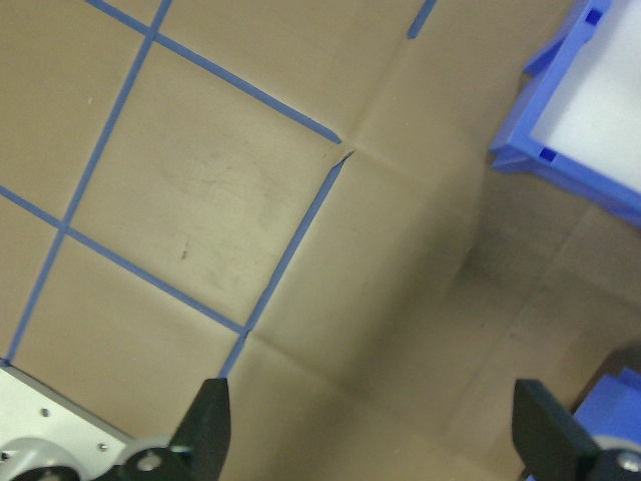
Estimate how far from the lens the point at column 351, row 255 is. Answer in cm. 48.9 cm
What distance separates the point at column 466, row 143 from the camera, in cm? 46.1 cm
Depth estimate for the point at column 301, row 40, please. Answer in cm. 47.0 cm
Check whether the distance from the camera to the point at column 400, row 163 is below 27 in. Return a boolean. True
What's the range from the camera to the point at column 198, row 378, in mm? 528 mm
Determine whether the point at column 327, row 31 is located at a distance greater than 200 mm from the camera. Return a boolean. True
